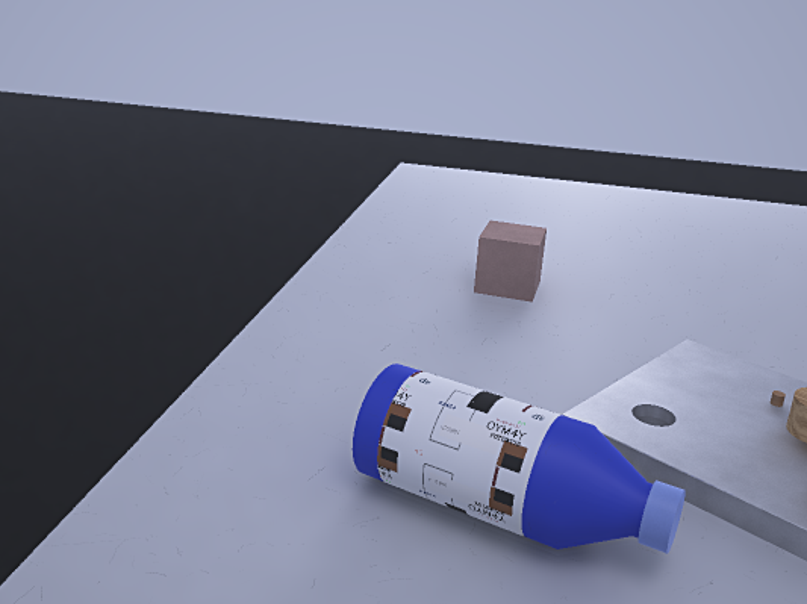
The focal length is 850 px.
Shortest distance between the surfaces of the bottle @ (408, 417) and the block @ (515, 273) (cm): 24
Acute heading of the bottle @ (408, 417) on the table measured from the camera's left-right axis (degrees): 29
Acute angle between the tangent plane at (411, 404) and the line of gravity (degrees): 56
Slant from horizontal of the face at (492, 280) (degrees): 90
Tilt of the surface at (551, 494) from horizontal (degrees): 69
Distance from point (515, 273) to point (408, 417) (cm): 30
